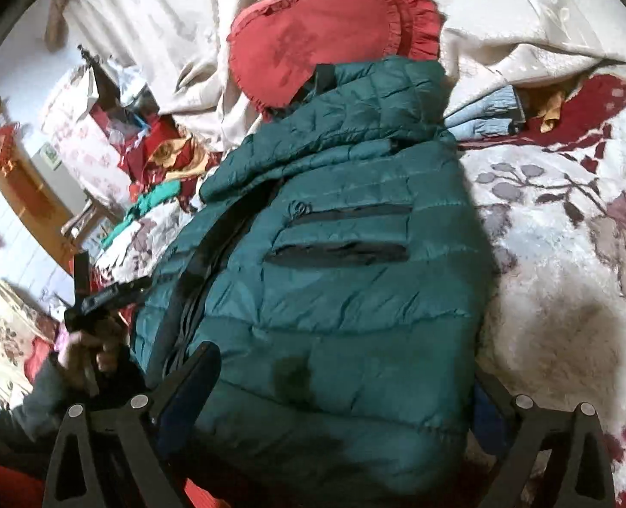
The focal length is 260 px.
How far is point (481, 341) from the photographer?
109mm

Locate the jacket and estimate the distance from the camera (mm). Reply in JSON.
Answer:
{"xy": [348, 291], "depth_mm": 143}

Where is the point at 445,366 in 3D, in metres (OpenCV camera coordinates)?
(0.050, 0.042, 0.085)

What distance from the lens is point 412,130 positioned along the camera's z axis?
25.3 cm

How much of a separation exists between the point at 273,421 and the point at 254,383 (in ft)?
0.093

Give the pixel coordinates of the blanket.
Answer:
[581,266]

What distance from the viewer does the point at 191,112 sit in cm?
75.6

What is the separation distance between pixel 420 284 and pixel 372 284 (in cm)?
2.7

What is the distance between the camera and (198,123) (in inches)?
29.63

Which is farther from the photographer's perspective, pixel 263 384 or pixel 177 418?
pixel 263 384

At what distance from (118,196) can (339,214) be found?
6.113 ft

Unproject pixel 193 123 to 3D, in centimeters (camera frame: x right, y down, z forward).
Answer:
(-41.4, -45.2, 76.5)

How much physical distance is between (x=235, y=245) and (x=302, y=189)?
0.089m

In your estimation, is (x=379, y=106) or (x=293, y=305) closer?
(x=293, y=305)

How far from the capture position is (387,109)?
0.285m

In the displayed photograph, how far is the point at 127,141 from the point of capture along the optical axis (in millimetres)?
870

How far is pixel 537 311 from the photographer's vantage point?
0.100 m

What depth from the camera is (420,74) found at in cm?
28.7

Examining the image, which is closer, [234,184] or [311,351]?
[311,351]
